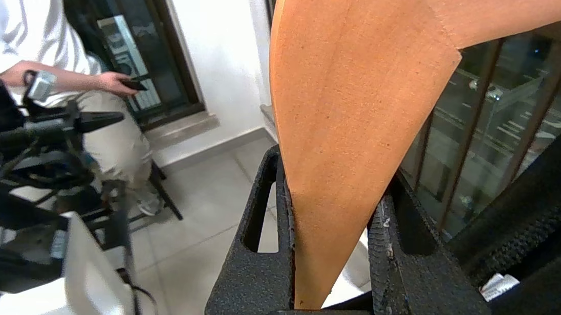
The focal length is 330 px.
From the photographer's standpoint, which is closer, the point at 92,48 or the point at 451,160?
the point at 451,160

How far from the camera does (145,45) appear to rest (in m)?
1.736

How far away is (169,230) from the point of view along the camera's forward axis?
1.710 meters

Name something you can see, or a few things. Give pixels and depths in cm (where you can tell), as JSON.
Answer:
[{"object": "person", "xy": [48, 57], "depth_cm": 129.1}, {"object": "hanger", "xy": [349, 107]}]

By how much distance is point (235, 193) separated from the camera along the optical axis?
181.8 cm

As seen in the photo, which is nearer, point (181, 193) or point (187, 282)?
point (187, 282)

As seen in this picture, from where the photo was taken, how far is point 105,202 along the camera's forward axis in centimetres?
74.8

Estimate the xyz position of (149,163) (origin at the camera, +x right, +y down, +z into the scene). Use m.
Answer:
(-0.538, 0.027, 1.407)

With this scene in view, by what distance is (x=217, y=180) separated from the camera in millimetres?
1916

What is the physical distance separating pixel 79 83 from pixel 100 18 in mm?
509

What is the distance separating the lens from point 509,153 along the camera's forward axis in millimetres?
712

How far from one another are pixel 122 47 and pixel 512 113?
67.14 inches

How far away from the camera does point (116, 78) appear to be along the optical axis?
1367mm

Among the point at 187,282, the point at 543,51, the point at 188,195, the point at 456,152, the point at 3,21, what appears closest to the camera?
the point at 543,51

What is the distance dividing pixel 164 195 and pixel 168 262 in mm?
324

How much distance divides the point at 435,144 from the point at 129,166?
42.19 inches

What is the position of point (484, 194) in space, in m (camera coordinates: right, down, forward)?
(0.531, 0.096, 0.829)

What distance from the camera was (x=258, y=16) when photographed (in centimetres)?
164.9
